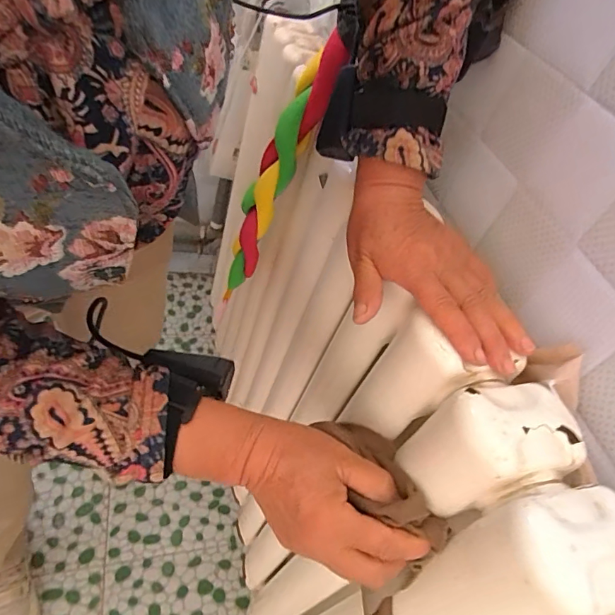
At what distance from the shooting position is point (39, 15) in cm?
16.2

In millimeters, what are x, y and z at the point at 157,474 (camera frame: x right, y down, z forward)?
(-99, 111, 296)

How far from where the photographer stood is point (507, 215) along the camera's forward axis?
0.375 metres

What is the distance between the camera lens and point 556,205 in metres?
0.333

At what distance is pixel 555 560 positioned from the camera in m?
0.217

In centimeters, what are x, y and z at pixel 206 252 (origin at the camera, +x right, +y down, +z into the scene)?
(-31.4, -17.1, 139.0)

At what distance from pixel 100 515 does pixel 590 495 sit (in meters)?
0.991

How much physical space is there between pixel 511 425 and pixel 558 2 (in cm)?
31.6

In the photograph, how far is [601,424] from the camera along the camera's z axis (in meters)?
0.297

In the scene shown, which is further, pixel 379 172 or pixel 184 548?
pixel 184 548

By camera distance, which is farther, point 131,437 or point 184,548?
point 184,548

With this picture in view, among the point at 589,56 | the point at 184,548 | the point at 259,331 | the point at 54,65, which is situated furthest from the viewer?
the point at 184,548

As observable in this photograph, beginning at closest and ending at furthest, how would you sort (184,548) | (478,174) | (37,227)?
(37,227) → (478,174) → (184,548)

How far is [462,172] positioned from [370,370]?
8.27 inches

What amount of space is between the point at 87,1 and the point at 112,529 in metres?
1.027

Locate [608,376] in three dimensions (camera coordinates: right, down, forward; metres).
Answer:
(0.199, 0.045, 0.294)

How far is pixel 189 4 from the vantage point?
19.3cm

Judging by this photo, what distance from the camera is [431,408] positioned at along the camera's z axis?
324 millimetres

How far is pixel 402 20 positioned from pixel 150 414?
31.2cm

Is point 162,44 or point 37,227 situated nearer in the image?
point 162,44

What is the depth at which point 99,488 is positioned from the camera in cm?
99.7

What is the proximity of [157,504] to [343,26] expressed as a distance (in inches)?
39.10

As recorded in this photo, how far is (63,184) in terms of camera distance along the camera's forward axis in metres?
0.200
